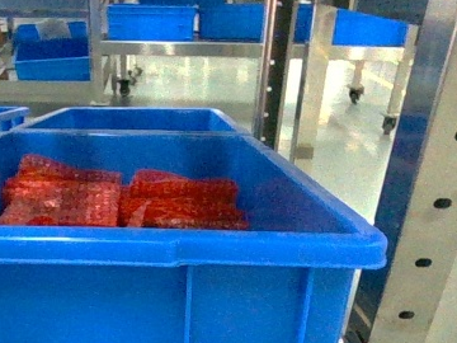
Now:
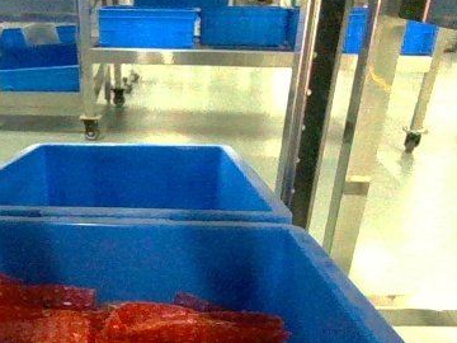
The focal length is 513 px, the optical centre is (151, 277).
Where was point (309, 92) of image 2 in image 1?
[270, 60]
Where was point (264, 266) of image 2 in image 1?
[230, 163]
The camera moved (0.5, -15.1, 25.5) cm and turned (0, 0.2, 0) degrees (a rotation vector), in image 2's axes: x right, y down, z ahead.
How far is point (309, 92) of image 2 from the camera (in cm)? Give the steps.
In image 1: (270, 60)
Lens distortion: small
Without the rotation = (270, 60) rotated by (0, -0.2, 0) degrees = (268, 60)
Shift in x = 268 - 309 = -41 px
Pixels from centre = 268 - 151 = 117 px
Depth = (focal length * move right - pixels from centre * move ahead) / shift = (513 * 0.5 - 117 * 25.5) / (-41) = (256.5 - 2983.5) / (-41) = -2727 / (-41) = 66.5 cm
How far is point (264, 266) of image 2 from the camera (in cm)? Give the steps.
In image 1: (230, 163)
Lens distortion: small
Without the rotation = (230, 163) rotated by (0, -0.2, 0) degrees = (228, 163)
Shift in y = 163 - 266 = -103 px
Pixels from centre = 163 - 277 = -114 px
Depth = (focal length * move down - pixels from centre * move ahead) / shift = (513 * (-15.1) - (-114) * 25.5) / (-103) = (-7746.3 - (-2907)) / (-103) = -4839.3 / (-103) = 47.0 cm
